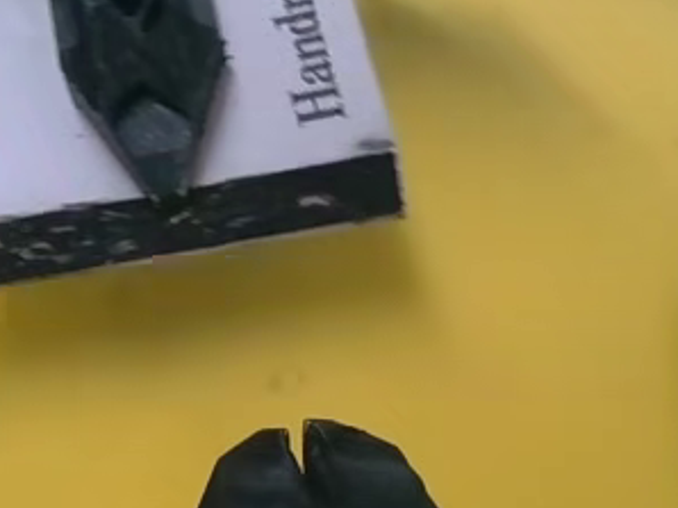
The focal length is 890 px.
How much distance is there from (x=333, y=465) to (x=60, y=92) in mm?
102

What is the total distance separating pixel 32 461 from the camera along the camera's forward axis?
0.465 feet

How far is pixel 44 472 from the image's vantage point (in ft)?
0.459

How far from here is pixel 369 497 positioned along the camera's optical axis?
0.245 ft

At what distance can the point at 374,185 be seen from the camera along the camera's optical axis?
15.5 cm

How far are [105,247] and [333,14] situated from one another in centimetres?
5.9

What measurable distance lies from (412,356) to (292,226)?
32mm

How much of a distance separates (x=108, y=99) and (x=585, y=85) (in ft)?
0.407

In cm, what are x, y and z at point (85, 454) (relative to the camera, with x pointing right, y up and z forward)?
(-4.3, -3.4, 14.3)

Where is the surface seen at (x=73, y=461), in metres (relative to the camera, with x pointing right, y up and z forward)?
(-0.044, -0.035, 0.142)

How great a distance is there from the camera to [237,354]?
16.0 centimetres

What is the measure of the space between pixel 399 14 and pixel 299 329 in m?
0.116

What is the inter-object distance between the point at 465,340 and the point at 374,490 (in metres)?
0.091

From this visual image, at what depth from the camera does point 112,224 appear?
14.8 centimetres

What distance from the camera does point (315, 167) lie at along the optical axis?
6.01 inches

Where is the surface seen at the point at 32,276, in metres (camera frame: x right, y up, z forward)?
(-0.052, -0.004, 0.146)

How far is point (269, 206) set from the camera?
0.152 m

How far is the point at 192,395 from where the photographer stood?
0.503ft
